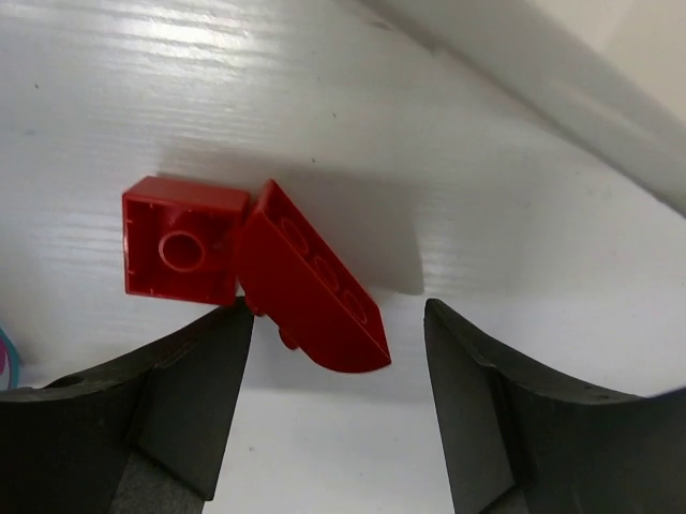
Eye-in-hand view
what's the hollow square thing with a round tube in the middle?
It's a toy building brick seen from its underside.
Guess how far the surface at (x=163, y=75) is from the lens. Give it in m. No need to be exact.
Approximately 0.12 m
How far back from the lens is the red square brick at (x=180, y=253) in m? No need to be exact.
Approximately 0.12 m
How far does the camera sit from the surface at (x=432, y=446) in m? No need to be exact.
Approximately 0.19 m
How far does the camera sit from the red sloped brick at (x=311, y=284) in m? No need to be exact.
Approximately 0.12 m
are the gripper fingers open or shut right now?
They're open, with a gap between them.
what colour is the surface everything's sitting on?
It's white.
